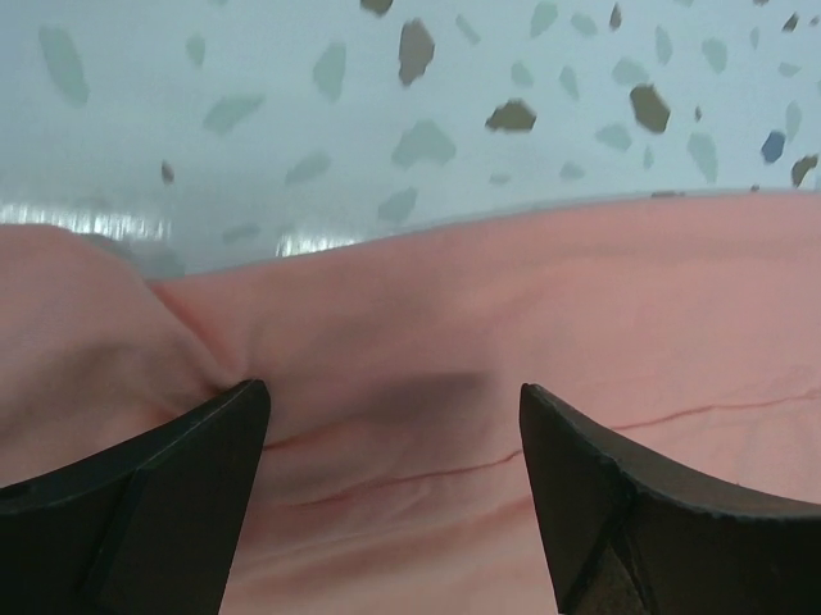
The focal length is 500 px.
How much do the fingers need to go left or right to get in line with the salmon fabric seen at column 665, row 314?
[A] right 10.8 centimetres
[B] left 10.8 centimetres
A

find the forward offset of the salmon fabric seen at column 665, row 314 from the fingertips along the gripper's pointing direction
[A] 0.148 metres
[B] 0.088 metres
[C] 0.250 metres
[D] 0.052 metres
D

